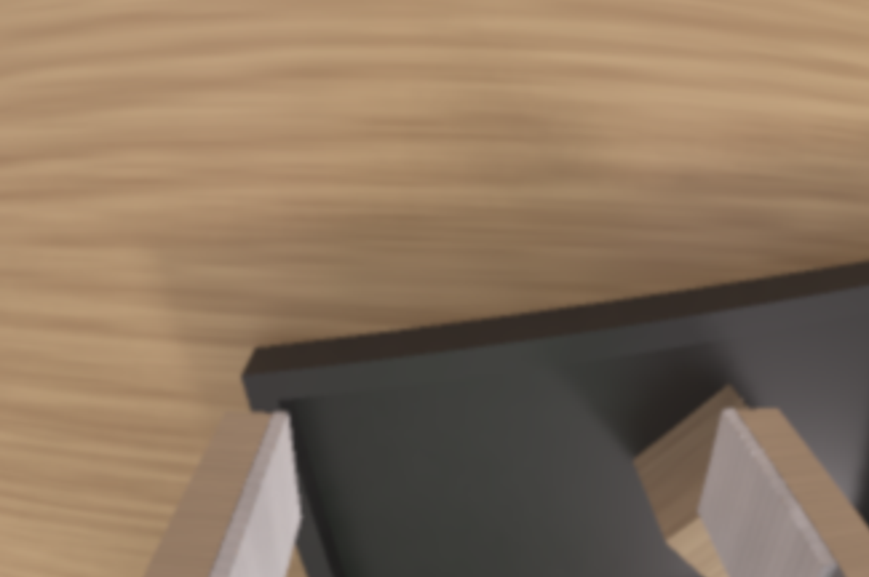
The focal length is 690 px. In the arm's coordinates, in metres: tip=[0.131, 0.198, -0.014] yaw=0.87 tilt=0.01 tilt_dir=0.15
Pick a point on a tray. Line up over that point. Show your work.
Tray: pixel (541, 466)
Spot straight below the gripper: (483, 317)
Gap right in the image ≈ 0.015 m
Gap up in the image ≈ -0.036 m
Image right, in the arm's axes = (cos(yaw), sin(yaw)) = (cos(0.87), sin(0.87)) = (0.645, 0.764)
Image up, in the arm's axes = (-sin(yaw), cos(yaw)) = (-0.764, 0.645)
Move = gap right * image right + gap up * image up = 0.015 * (0.645, 0.764) + (-0.036) * (-0.764, 0.645) = (0.037, -0.012) m
New position = tip + move = (0.131, 0.198) + (0.037, -0.012) = (0.168, 0.186) m
Length of the move = sqrt(0.037^2 + (-0.012)^2) = 0.039 m
Lined up already (within 0.02 m)? 0.039 >= 0.02, so no
